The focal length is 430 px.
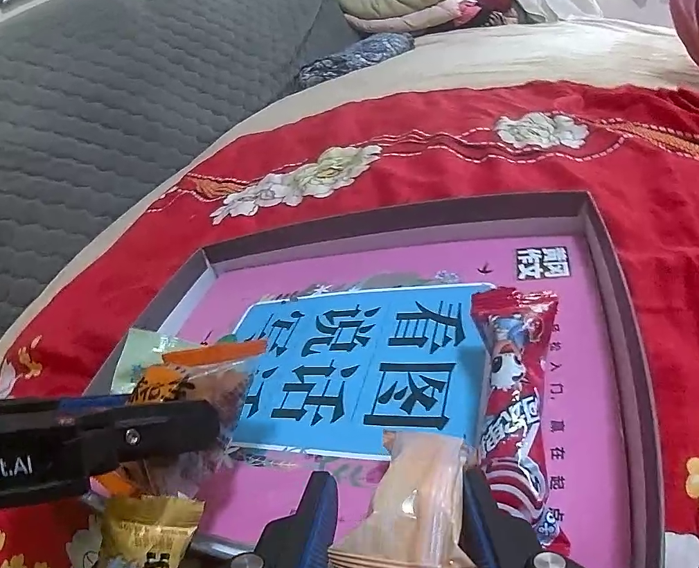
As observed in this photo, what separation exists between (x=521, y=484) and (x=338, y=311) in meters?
0.163

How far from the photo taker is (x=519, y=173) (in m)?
0.317

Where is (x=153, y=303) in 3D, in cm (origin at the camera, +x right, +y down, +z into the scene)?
(-15.1, 0.8, 30.4)

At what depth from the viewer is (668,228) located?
0.691ft

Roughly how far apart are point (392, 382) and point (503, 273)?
9.5cm

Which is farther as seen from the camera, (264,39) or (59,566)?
(264,39)

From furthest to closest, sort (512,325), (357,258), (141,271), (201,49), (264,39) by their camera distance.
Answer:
1. (264,39)
2. (201,49)
3. (141,271)
4. (357,258)
5. (512,325)

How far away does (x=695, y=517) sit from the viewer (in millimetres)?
93

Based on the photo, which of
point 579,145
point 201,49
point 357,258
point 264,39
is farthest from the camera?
point 264,39

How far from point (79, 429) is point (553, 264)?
23.6cm

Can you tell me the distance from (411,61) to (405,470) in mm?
1112

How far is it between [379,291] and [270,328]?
7.3 centimetres

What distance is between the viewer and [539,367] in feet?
0.473

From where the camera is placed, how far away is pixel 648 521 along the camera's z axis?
0.281 ft

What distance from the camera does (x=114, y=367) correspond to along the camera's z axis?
0.858ft

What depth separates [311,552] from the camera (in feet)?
0.258

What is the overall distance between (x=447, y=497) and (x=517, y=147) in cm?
34.3

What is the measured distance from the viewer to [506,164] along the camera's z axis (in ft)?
1.097

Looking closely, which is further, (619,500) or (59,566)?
(59,566)

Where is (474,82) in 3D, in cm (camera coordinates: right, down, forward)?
(19.3, -34.8, 63.9)

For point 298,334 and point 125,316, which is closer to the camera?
point 298,334

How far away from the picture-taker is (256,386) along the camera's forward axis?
0.226 metres

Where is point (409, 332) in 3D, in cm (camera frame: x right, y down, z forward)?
(3.1, 2.5, 22.0)
